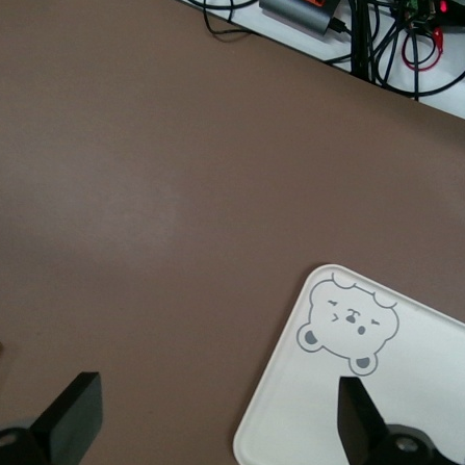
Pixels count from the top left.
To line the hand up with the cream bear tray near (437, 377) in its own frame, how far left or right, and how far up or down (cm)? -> Right by 24.3 cm, then down by 12.5 cm
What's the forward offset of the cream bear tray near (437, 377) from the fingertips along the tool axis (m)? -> Roughly 0.314 m
